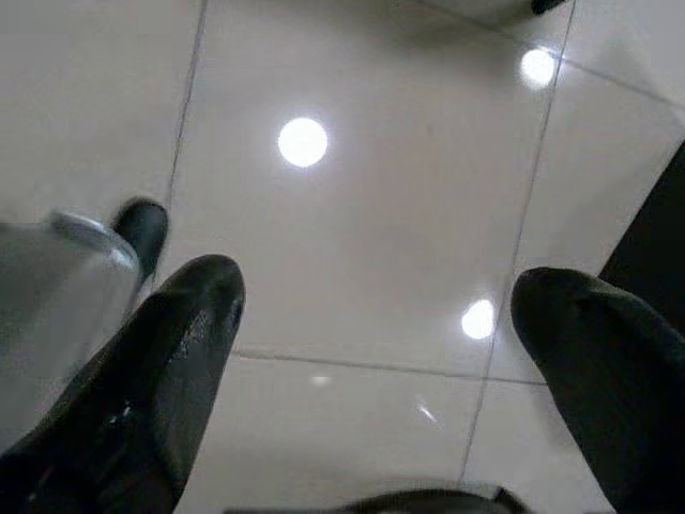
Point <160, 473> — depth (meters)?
Roughly 0.065 m.
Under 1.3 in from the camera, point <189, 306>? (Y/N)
N.
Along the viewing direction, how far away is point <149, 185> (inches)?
Roughly 23.0 in.
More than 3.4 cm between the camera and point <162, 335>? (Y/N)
Y.
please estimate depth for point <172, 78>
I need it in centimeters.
Roughly 57.5 cm.
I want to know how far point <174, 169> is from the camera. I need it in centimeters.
Roughly 59.0 cm.
